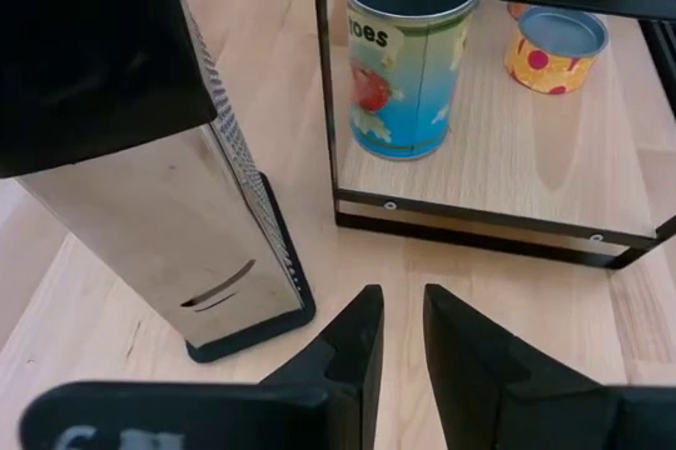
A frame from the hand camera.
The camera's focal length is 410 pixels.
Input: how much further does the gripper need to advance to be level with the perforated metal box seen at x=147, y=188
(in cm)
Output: 1.6 cm
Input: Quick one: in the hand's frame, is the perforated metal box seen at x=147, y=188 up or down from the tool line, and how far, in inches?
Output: up by 1.1 in
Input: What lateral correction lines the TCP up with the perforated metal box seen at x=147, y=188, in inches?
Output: left by 2.8 in
